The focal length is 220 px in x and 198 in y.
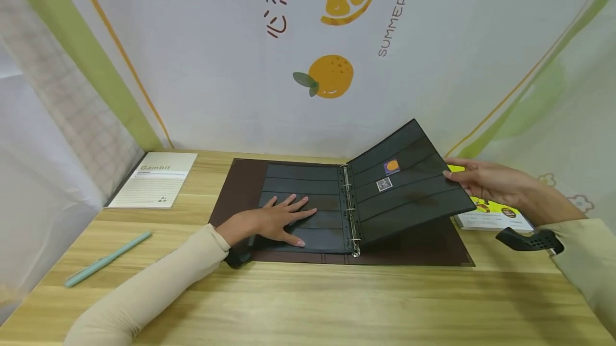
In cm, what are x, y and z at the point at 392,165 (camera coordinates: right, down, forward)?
(19.6, -2.2, 52.4)

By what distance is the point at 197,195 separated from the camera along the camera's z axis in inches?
21.42

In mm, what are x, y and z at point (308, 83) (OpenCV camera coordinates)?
(0, -215, 481)

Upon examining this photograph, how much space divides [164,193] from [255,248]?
280 millimetres

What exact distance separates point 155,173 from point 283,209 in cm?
36.2

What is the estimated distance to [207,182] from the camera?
22.81 inches

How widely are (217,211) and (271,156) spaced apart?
0.789 ft

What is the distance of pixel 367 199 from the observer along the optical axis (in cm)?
50.3

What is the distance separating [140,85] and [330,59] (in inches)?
16.31

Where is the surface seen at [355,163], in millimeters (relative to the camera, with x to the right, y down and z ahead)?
(127, -29, 611)

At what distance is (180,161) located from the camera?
61.8 centimetres

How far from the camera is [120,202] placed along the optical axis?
1.665ft

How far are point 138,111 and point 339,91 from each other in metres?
0.471

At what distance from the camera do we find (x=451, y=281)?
0.438m

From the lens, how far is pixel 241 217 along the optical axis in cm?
39.9

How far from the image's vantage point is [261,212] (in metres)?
0.428

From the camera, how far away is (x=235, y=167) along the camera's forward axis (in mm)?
629

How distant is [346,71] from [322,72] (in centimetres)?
5.0
